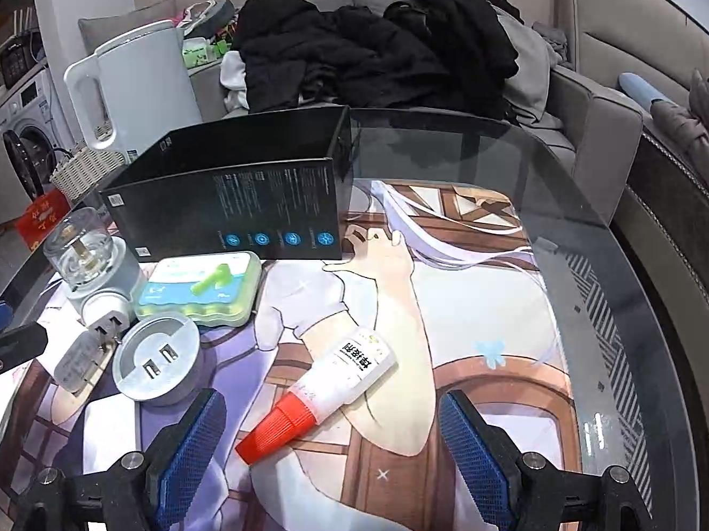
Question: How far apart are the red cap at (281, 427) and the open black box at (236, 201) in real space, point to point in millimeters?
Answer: ~134 mm

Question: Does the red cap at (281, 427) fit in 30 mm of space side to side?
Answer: yes

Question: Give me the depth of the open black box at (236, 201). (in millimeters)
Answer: ~188 mm

